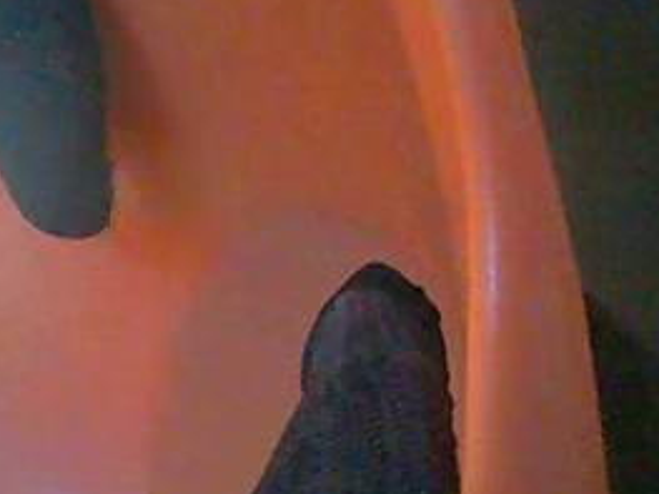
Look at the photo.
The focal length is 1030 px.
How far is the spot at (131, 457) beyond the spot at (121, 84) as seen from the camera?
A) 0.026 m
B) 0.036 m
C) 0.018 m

B

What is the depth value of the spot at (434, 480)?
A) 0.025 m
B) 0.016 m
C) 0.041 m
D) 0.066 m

D

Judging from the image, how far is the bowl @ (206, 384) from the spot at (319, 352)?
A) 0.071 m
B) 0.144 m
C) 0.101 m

C

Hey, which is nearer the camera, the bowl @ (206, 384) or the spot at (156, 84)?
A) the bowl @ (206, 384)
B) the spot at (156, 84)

B

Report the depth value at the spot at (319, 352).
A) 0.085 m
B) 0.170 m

A

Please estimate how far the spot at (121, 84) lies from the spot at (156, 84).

0.008 m

